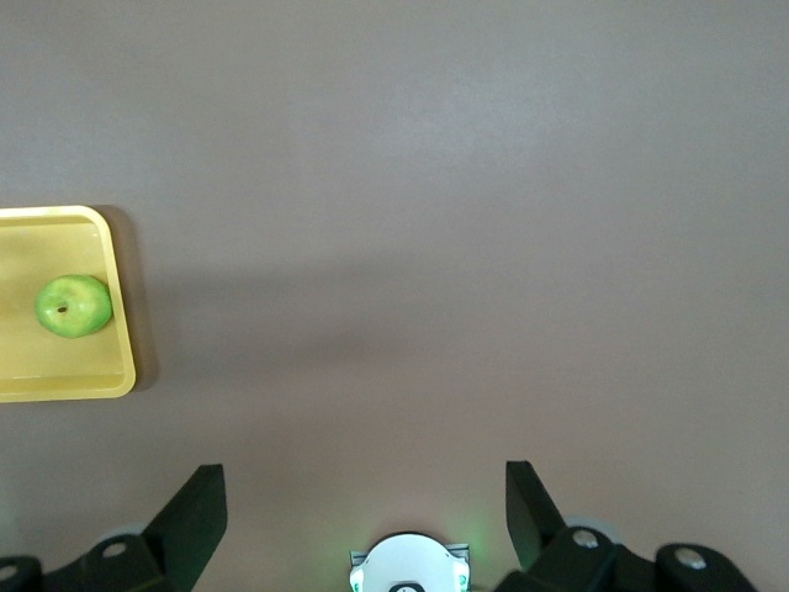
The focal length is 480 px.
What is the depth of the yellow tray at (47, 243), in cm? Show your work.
Real span ≈ 26.7 cm
Edges: (60, 206), (68, 398)
Span in the image = √((68 - 60)² + (398 - 206)²) = 192 px
Depth = focal length × real span / span in the image = 480 × 26.7 / 192 = 66.8 cm
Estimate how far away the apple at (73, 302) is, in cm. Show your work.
Real span ≈ 7.9 cm
Edges: (73, 275), (73, 337)
Span in the image = 337 - 275 = 62 px
Depth = focal length × real span / span in the image = 480 × 7.9 / 62 = 61.2 cm
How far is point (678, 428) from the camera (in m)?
0.690
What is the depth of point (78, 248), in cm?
63.3
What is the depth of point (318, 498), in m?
0.727
